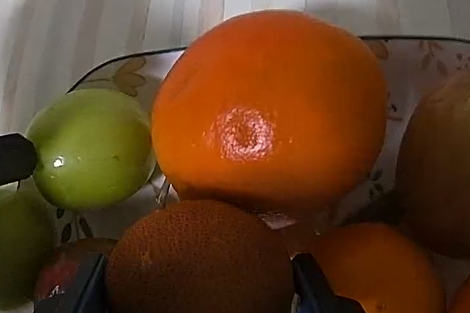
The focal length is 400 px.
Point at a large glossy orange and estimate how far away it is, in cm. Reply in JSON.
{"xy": [270, 114], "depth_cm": 11.0}
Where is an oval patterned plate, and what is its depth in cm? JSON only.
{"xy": [415, 64], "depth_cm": 15.0}
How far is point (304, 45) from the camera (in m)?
0.110
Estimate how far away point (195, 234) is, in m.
0.100
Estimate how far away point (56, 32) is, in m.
0.252
